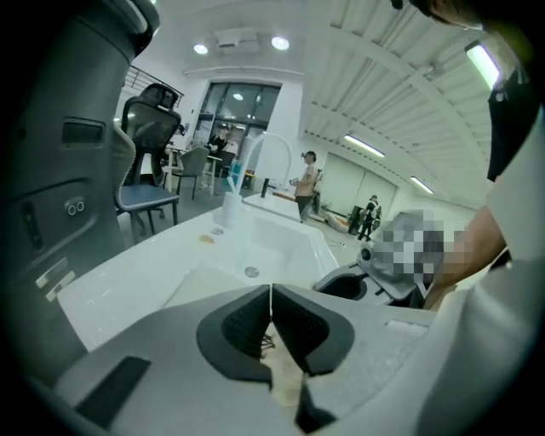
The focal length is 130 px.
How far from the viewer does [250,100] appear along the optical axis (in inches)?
165.00

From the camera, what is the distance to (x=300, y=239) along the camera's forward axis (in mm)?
609

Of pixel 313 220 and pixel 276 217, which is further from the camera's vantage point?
pixel 313 220

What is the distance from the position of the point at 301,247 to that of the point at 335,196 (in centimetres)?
464.5

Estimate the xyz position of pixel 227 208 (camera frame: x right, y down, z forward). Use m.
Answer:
(-0.143, -0.033, 0.399)

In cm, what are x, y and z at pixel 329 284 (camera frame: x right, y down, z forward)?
(8.5, 9.9, 17.0)

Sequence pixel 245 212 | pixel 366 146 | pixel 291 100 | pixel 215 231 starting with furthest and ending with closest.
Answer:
pixel 291 100 > pixel 366 146 > pixel 245 212 > pixel 215 231

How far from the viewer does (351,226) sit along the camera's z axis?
419.7cm

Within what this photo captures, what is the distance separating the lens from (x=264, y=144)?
4.327 metres

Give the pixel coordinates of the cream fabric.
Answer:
[286,380]

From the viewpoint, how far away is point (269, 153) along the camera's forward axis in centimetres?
436.6

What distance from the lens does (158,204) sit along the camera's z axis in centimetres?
54.6

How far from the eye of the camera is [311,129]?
3706 mm

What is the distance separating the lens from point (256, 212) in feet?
2.148

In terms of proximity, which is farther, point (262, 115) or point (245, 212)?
point (262, 115)

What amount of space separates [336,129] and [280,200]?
11.108ft

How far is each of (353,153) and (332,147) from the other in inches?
33.49

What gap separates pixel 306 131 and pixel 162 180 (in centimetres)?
461.6
